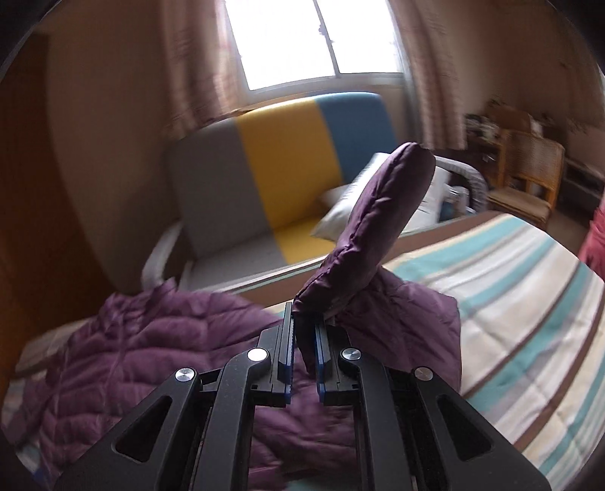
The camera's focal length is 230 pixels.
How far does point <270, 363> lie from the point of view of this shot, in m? About 0.08 m
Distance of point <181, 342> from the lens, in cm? About 30 cm
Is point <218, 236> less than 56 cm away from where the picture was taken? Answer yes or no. No
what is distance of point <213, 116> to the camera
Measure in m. About 0.97 m
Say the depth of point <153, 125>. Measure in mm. About 1001 mm
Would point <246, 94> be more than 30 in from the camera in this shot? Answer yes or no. Yes
